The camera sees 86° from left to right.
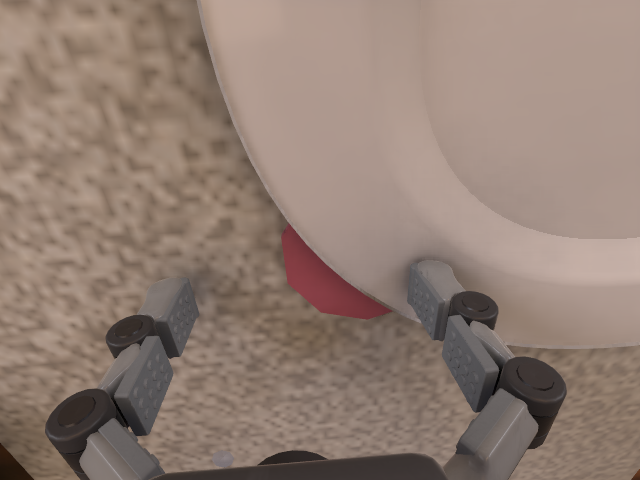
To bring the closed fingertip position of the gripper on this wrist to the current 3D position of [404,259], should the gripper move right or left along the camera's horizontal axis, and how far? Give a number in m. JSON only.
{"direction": "right", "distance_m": 0.036}

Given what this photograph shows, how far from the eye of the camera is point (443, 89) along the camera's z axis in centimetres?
9.8

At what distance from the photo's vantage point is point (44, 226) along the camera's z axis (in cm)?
12.1

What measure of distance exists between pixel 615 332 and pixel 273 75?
16.9 centimetres

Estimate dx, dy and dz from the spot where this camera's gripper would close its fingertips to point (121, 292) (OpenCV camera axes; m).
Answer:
(-0.073, 0.004, 0.008)

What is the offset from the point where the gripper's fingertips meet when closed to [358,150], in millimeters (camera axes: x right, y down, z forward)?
(16, -43, -30)

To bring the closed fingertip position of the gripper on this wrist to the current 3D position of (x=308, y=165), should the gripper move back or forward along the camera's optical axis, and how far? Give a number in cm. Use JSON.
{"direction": "back", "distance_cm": 2.8}

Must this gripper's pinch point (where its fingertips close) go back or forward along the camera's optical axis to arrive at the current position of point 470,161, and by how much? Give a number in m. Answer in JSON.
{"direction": "back", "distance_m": 0.017}

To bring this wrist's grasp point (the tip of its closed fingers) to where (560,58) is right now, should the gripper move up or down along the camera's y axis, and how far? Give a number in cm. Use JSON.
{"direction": "up", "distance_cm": 6.5}

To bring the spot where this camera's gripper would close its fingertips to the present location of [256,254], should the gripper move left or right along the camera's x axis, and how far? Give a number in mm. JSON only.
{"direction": "left", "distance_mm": 19}

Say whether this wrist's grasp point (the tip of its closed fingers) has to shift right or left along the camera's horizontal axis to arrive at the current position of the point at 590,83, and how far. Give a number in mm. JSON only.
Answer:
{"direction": "right", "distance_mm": 80}

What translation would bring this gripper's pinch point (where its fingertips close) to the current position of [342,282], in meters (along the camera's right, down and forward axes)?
(0.014, 0.000, 0.007)

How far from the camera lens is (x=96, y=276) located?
133 millimetres

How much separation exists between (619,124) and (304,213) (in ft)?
0.321

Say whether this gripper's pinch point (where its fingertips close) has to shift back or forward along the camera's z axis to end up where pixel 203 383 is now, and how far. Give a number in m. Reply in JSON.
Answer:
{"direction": "forward", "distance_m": 0.037}

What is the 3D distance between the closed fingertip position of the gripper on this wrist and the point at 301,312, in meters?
0.023

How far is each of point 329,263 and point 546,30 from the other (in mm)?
90

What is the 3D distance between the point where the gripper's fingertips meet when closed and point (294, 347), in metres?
0.043

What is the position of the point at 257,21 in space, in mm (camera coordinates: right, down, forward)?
(-14, -50, 79)

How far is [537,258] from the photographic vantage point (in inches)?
5.09
